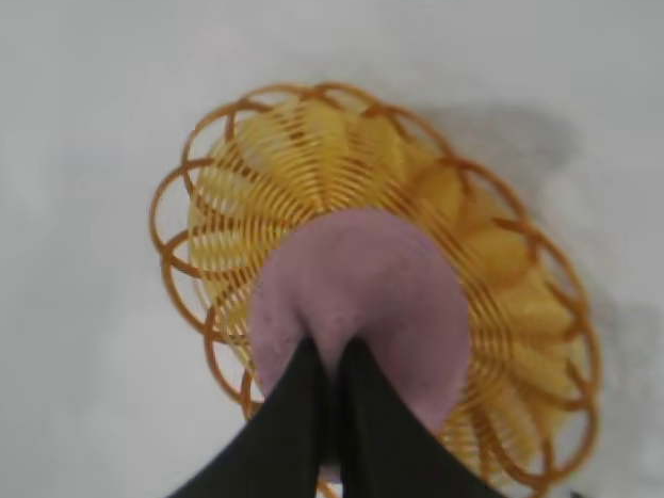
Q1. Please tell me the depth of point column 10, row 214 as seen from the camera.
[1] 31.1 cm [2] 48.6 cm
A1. 1

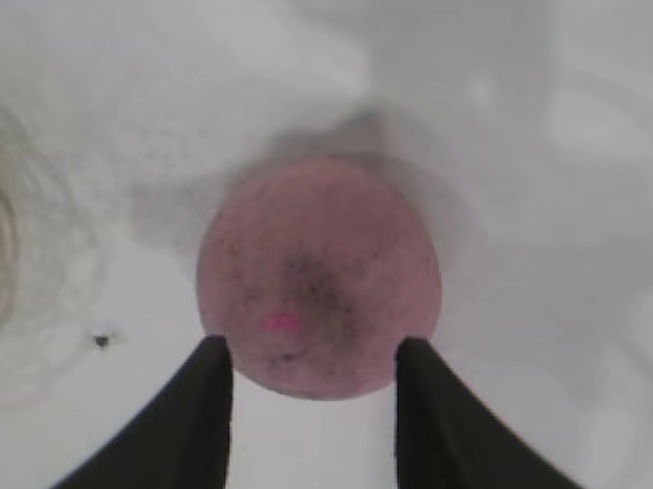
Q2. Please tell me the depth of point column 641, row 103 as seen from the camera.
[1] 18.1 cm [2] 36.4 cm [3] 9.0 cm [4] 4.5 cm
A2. 1

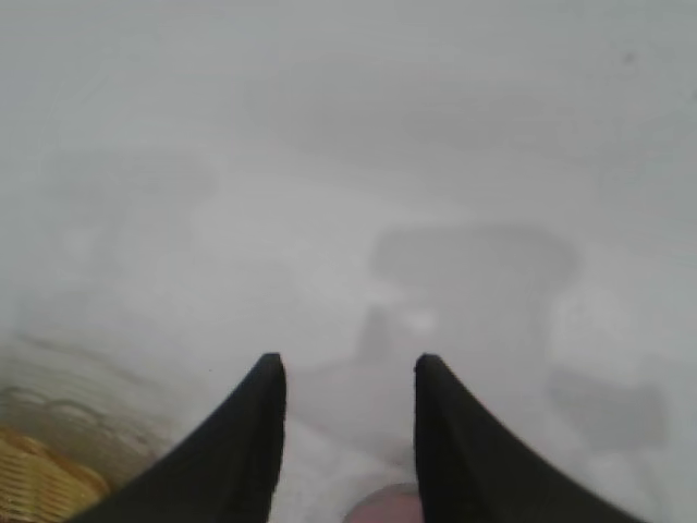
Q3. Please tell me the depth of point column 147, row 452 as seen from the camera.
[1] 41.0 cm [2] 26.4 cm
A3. 2

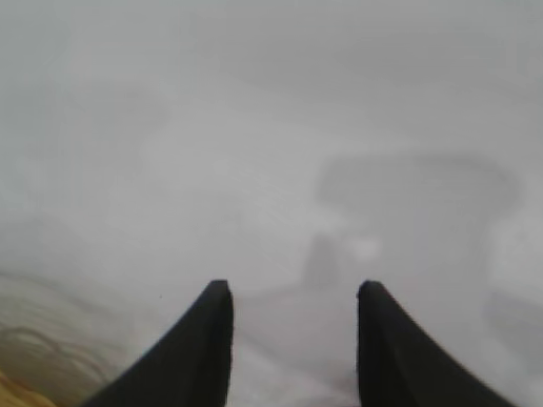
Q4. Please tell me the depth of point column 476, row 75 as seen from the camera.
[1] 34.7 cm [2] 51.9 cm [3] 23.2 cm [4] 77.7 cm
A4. 3

